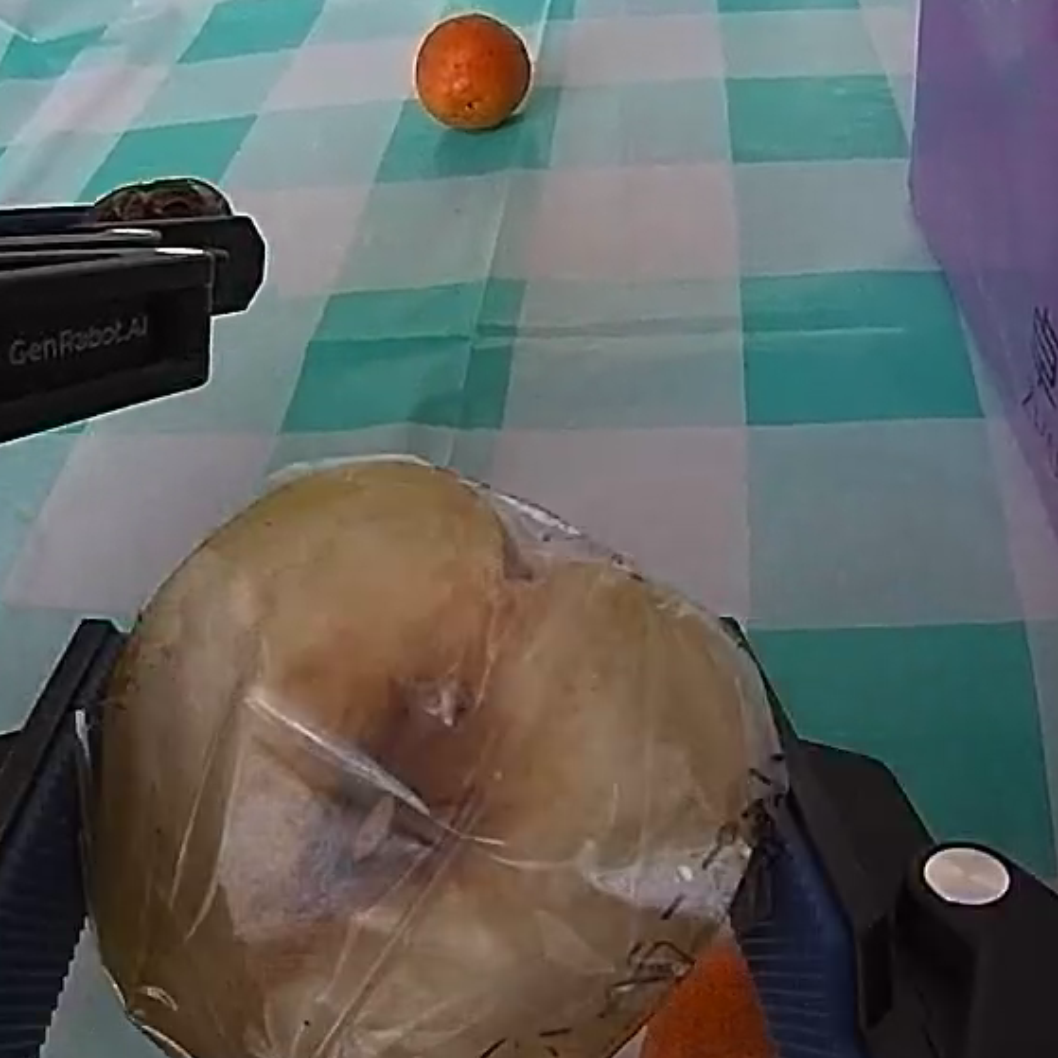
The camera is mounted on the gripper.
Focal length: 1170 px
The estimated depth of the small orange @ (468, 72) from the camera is 36.2 centimeters.
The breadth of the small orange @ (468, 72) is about 3.7 centimeters.
